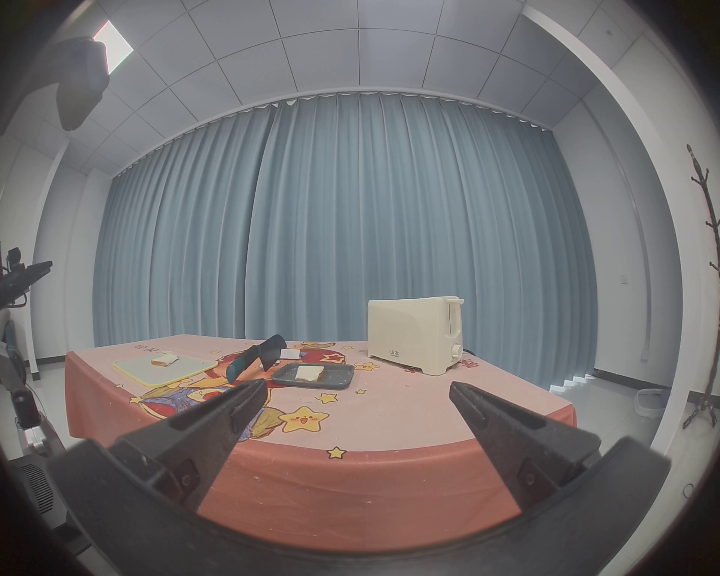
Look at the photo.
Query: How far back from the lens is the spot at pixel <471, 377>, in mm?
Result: It's roughly 334 mm from the lens.
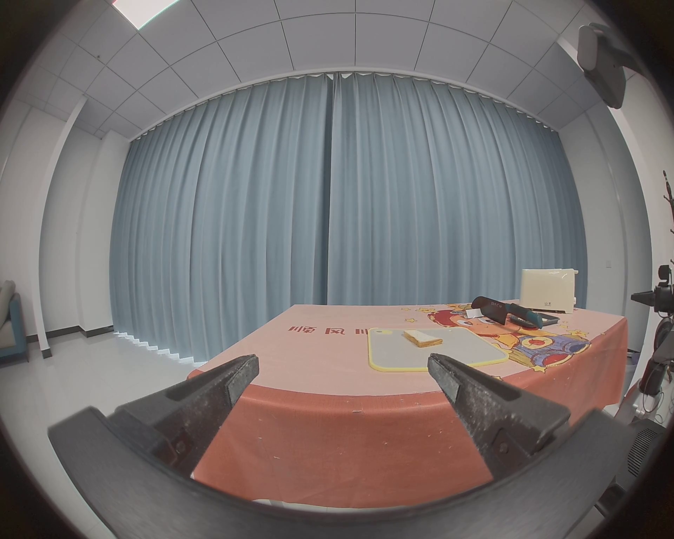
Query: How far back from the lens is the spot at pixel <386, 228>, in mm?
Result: It's roughly 1249 mm from the lens.
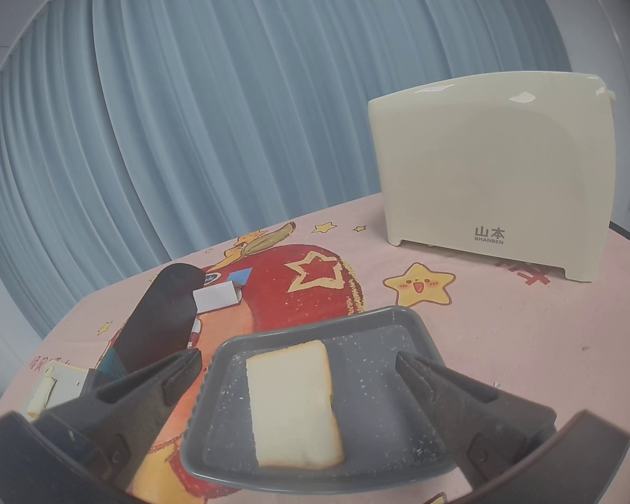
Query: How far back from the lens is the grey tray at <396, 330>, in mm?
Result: It's roughly 133 mm from the lens.
